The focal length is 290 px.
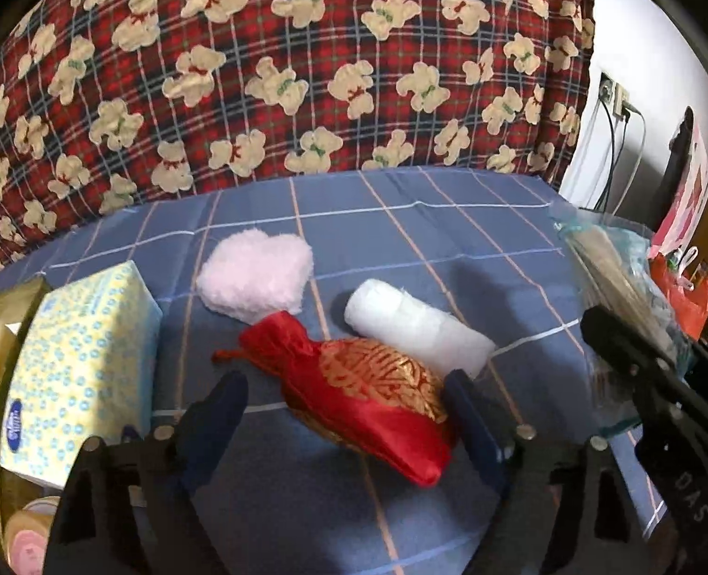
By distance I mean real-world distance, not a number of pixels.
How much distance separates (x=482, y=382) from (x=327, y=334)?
0.318 feet

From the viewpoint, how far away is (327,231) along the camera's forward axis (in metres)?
0.251

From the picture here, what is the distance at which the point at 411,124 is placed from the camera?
33.8 cm

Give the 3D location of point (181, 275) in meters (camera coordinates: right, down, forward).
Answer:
(-0.139, -0.011, 0.200)

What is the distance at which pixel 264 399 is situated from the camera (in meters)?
0.134

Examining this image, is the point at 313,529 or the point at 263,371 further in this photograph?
the point at 263,371

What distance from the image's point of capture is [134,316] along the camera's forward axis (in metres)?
0.124

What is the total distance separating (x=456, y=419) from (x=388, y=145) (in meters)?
0.363

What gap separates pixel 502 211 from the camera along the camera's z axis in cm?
30.7

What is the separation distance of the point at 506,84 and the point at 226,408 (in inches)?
19.77

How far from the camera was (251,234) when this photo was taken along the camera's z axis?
187mm

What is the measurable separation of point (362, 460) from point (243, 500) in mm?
60

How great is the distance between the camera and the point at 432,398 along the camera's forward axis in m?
0.091

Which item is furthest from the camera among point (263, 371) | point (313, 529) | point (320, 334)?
point (320, 334)

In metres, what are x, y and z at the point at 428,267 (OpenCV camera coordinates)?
(0.058, -0.015, 0.218)

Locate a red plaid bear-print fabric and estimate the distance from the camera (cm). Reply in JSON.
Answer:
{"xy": [279, 82], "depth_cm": 25.7}

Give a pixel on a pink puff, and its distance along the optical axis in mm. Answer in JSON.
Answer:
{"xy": [254, 278], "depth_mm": 160}

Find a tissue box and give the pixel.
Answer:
(79,365)

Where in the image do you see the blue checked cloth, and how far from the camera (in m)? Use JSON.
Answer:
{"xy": [447, 239], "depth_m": 0.250}

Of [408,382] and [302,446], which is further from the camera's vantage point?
[302,446]

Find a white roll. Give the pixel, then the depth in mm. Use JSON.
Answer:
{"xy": [414, 324], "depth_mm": 138}

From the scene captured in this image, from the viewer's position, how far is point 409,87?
298 millimetres
